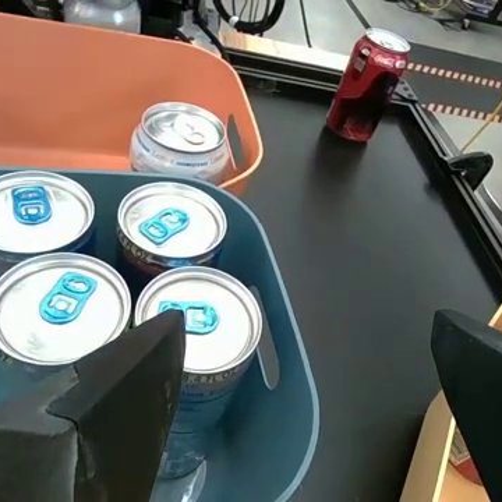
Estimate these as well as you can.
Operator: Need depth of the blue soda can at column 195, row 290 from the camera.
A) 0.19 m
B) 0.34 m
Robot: A) 0.19 m
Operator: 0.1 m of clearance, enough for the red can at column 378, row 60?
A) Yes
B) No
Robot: A) Yes
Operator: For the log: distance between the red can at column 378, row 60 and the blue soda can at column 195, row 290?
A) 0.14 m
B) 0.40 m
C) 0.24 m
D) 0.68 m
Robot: B) 0.40 m
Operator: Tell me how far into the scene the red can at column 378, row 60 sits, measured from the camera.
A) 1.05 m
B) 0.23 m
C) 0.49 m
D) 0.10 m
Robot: C) 0.49 m
